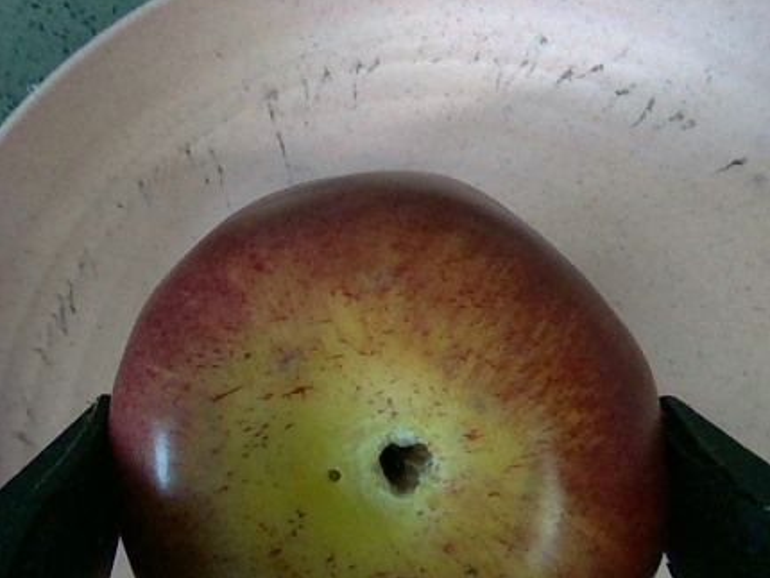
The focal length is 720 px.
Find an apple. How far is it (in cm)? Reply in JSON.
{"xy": [387, 442], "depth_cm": 7.5}
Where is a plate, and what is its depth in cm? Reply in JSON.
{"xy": [661, 102], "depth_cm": 15.8}
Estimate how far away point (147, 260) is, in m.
0.165
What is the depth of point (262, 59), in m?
0.168
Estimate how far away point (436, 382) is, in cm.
7.5
